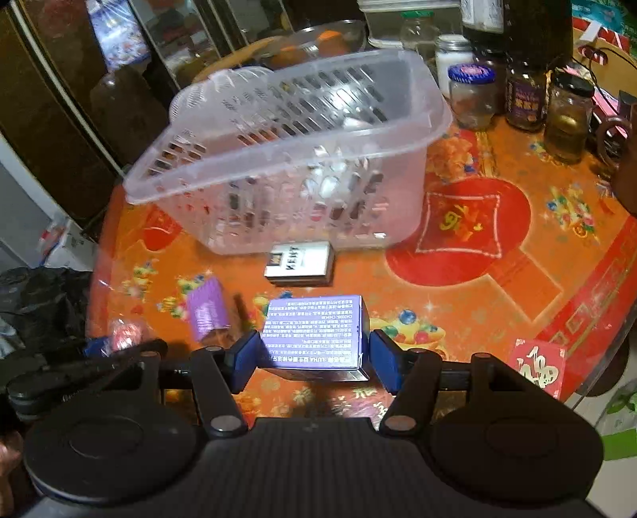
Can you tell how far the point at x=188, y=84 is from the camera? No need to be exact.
~115 cm
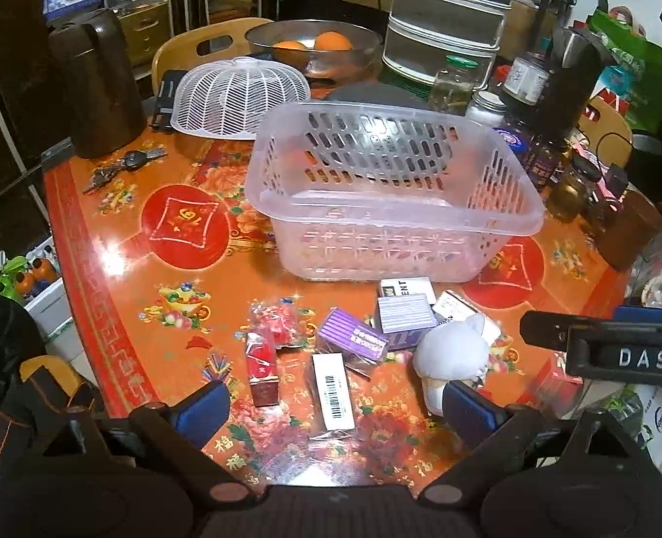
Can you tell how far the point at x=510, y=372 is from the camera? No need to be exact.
~35 cm
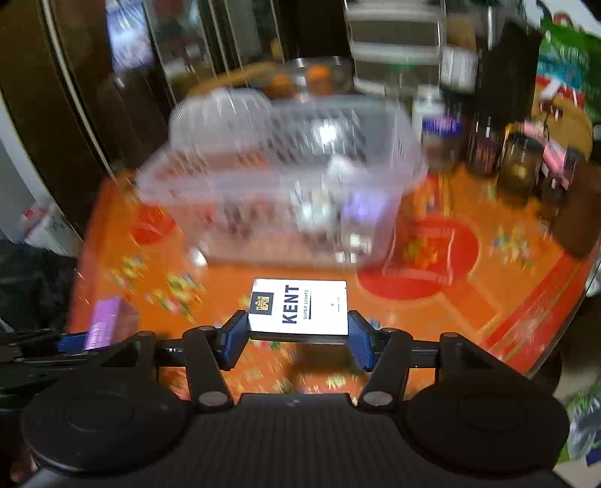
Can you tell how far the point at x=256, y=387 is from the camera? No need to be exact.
~23 cm
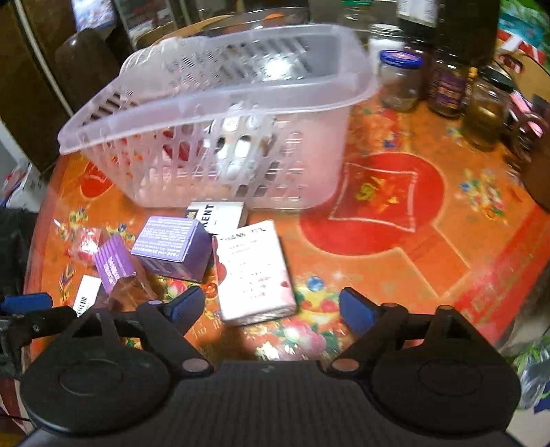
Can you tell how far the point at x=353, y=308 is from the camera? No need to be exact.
~11 cm
